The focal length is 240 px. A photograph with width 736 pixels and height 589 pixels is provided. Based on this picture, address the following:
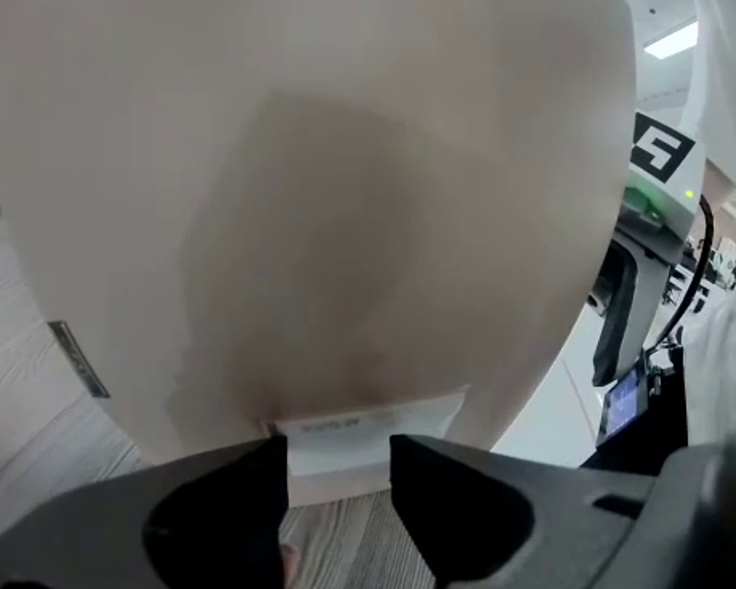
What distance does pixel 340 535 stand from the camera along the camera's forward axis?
0.128m

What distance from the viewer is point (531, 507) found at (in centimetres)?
3.4

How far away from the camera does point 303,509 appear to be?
0.141 metres

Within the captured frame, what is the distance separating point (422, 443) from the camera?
7.8 cm

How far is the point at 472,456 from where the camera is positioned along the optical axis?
6.2cm

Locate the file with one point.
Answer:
[319, 154]

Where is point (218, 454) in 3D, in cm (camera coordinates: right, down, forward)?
(-4.4, 4.8, 5.6)

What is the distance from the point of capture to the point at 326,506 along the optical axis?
0.146m

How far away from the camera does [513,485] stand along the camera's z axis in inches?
1.65

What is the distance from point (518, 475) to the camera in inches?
1.82

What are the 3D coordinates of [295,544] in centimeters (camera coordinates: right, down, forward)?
(-4.6, 17.7, 11.5)
